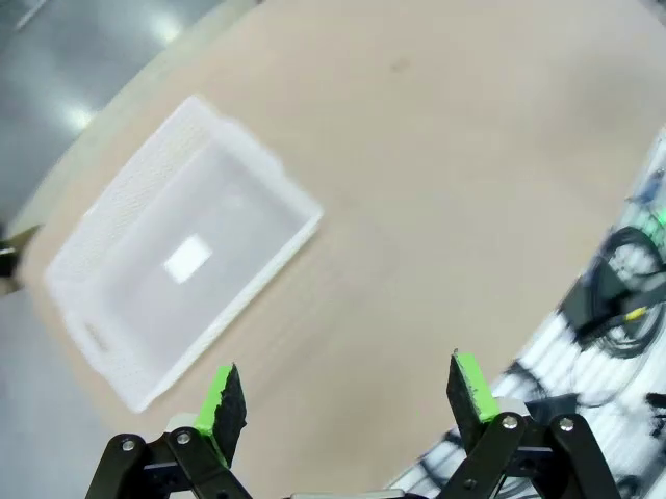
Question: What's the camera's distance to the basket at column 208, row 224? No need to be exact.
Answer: 44 centimeters

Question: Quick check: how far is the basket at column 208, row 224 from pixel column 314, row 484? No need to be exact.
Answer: 34 centimeters

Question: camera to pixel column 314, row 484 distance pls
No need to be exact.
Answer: 39 centimeters

